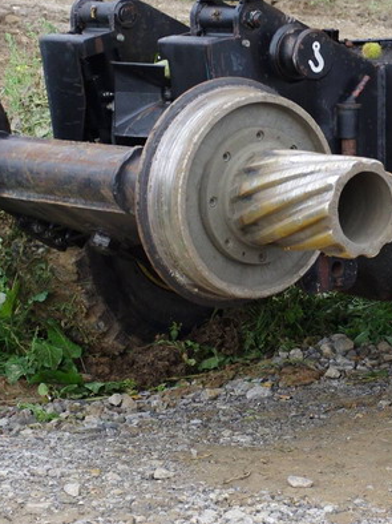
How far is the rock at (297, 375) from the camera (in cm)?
569.1
